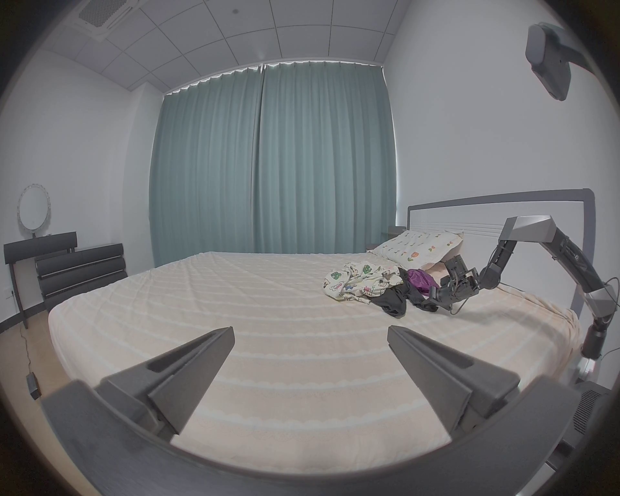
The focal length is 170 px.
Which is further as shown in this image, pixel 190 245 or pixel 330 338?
pixel 190 245

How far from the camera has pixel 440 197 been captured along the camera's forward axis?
3.314 ft

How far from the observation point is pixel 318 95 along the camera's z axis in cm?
158.0

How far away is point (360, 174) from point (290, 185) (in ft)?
2.601

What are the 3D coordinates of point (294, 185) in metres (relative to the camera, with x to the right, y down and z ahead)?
(-0.153, -0.674, 1.757)

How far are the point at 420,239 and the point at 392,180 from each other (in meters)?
0.988

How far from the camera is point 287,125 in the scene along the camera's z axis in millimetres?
1655

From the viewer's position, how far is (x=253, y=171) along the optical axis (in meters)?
1.729

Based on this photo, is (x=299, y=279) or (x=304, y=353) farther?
(x=299, y=279)

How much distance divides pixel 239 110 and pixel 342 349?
249.4 cm

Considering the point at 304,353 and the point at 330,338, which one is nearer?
the point at 304,353

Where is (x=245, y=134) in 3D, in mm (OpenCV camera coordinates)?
(-752, -1333, 1675)

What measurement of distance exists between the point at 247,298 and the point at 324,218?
1.376 meters

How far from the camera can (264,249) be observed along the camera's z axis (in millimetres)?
1864

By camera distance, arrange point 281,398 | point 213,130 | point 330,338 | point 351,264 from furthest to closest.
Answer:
point 213,130
point 351,264
point 330,338
point 281,398

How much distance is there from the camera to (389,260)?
3.769ft

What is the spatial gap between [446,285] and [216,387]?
2.093 ft

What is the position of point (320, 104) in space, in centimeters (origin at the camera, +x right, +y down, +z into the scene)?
(13.5, -169.1, 160.2)

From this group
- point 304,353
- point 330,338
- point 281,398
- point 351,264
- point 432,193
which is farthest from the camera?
point 432,193

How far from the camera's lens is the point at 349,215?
5.926 feet

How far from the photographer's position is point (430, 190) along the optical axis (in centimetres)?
112.3

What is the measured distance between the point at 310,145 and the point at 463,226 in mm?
1637

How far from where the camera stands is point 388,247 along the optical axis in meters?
1.279
